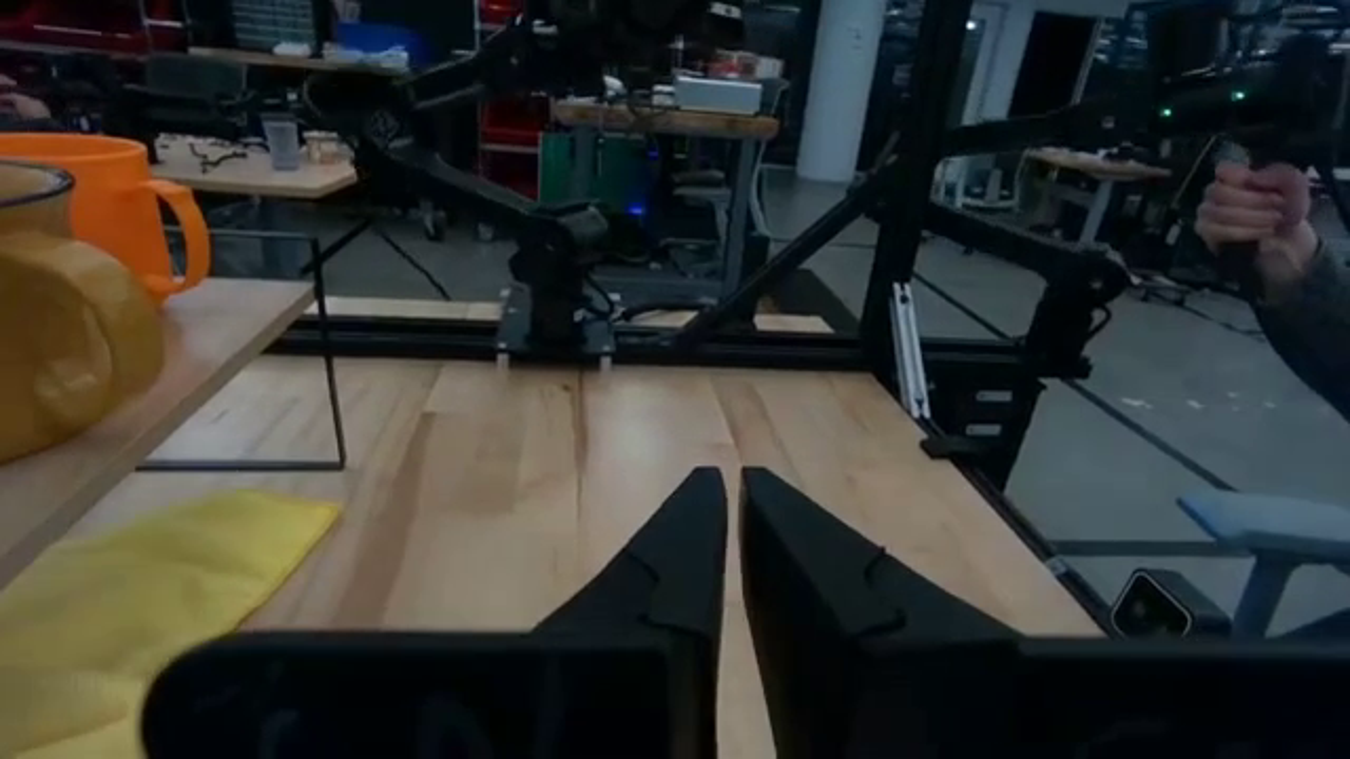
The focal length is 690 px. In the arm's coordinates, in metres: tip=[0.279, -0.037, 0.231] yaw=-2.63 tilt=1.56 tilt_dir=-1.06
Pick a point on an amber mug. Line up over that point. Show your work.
Amber mug: at (81, 334)
Spot straight below the gripper: below the image
Gap right in the image ≈ -0.244 m
Gap up in the image ≈ 0.159 m
Image right, in the arm's axes = (cos(yaw), sin(yaw)) = (cos(-2.63), sin(-2.63)) = (-0.872, -0.490)
Image up, in the arm's axes = (-sin(yaw), cos(yaw)) = (0.490, -0.872)
Move = gap right * image right + gap up * image up = -0.244 * (-0.872, -0.490) + 0.159 * (0.490, -0.872) = (0.291, -0.019) m
Target = tip + move = (0.279, -0.037) + (0.291, -0.019) = (0.570, -0.056) m
Length of the move = sqrt(0.291^2 + (-0.019)^2) = 0.292 m
Lined up before moving (within 0.02 m)? 0.292 >= 0.02, so no
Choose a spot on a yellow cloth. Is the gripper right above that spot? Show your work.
Yellow cloth: at (129, 593)
Spot straight below the gripper: below the image
Gap right in the image ≈ -0.297 m
Gap up in the image ≈ 0.210 m
Image right, in the arm's axes = (cos(yaw), sin(yaw)) = (cos(-2.63), sin(-2.63)) = (-0.872, -0.490)
Image up, in the arm's axes = (-sin(yaw), cos(yaw)) = (0.490, -0.872)
Move = gap right * image right + gap up * image up = -0.297 * (-0.872, -0.490) + 0.210 * (0.490, -0.872) = (0.362, -0.038) m
Target = tip + move = (0.279, -0.037) + (0.362, -0.038) = (0.641, -0.075) m
Length of the move = sqrt(0.362^2 + (-0.038)^2) = 0.364 m
Lined up (within 0.02 m)? 0.364 >= 0.02, so no
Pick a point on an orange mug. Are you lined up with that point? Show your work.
Orange mug: at (114, 209)
Spot straight below the gripper: below the image
Gap right in the image ≈ -0.304 m
Gap up in the image ≈ 0.262 m
Image right, in the arm's axes = (cos(yaw), sin(yaw)) = (cos(-2.63), sin(-2.63)) = (-0.872, -0.490)
Image up, in the arm's axes = (-sin(yaw), cos(yaw)) = (0.490, -0.872)
Move = gap right * image right + gap up * image up = -0.304 * (-0.872, -0.490) + 0.262 * (0.490, -0.872) = (0.393, -0.080) m
Target = tip + move = (0.279, -0.037) + (0.393, -0.080) = (0.672, -0.117) m
Length of the move = sqrt(0.393^2 + (-0.080)^2) = 0.401 m
Lined up (within 0.02 m)? 0.401 >= 0.02, so no
